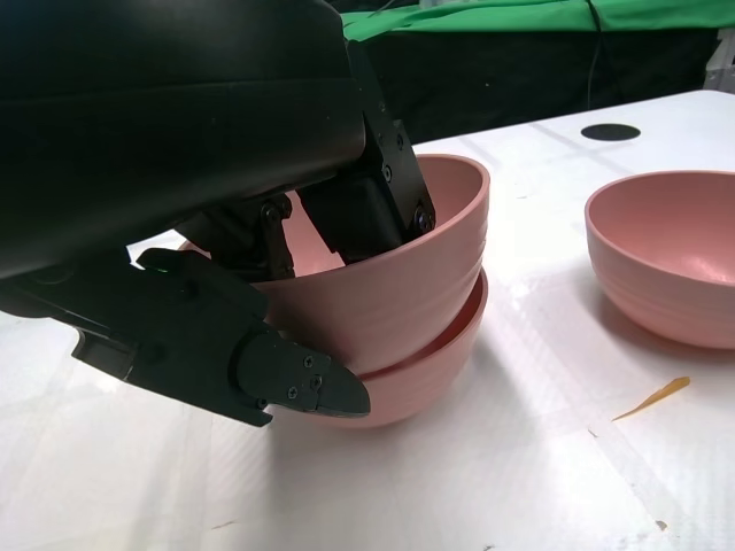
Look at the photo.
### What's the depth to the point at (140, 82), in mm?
58mm

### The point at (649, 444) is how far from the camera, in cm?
18.8cm

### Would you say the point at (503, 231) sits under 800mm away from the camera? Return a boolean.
True

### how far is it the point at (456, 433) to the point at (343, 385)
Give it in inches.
4.0in

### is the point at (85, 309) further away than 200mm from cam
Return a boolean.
False

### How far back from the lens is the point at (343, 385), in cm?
12.4cm

